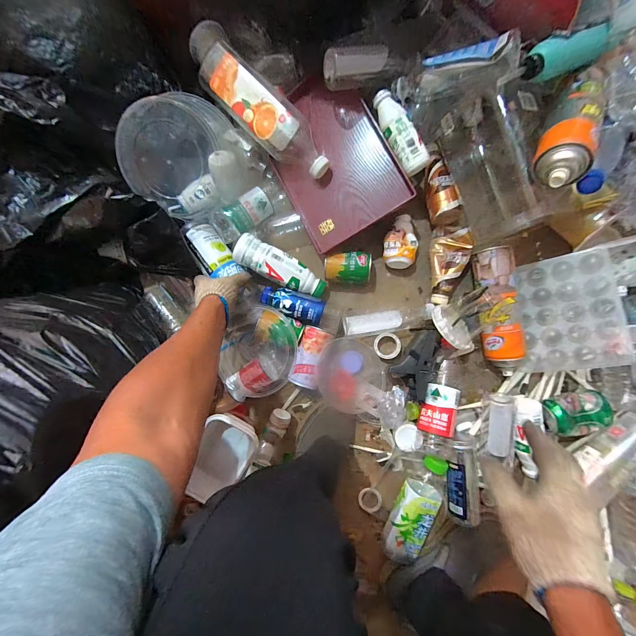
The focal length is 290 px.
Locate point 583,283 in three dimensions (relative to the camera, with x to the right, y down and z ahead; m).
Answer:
(0.472, -0.061, 0.522)

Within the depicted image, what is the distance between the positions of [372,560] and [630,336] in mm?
633

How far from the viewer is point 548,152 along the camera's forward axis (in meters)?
0.396

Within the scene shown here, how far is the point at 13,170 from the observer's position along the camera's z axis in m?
0.489

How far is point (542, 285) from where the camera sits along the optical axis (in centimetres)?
55.7

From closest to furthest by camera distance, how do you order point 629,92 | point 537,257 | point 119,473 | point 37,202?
1. point 119,473
2. point 629,92
3. point 37,202
4. point 537,257

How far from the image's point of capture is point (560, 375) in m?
0.576

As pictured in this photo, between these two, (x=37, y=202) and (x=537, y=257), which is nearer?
(x=37, y=202)

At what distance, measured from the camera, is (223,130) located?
556 mm

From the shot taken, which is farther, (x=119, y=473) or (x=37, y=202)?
(x=37, y=202)

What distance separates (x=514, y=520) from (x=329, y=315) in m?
0.405

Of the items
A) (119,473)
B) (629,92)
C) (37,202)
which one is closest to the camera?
(119,473)

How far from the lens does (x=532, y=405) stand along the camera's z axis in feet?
1.776

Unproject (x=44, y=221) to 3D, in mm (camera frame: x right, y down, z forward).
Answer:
(-472, -167, 507)

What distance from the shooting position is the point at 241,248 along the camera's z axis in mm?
566

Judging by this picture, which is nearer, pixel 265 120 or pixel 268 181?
pixel 265 120

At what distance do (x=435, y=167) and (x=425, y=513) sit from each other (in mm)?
638

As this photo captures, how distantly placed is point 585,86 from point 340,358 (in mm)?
565

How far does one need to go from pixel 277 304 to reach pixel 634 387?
687mm

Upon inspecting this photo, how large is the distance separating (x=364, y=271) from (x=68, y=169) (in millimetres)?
560

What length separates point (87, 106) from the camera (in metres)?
0.493

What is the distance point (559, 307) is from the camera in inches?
21.48

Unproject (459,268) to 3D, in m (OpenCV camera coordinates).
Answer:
(0.278, -0.097, 0.577)
